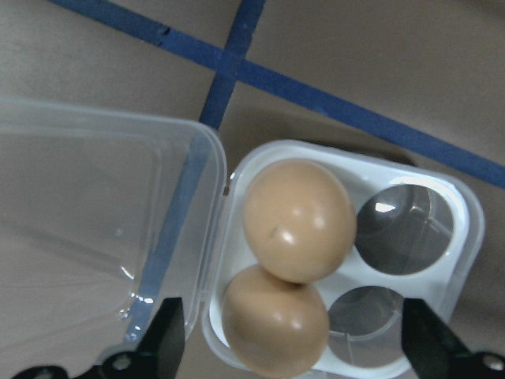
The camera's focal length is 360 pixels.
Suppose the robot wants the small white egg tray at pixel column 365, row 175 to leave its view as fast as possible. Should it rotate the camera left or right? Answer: Left.
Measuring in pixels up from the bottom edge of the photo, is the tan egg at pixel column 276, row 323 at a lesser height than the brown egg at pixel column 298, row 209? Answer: Yes.
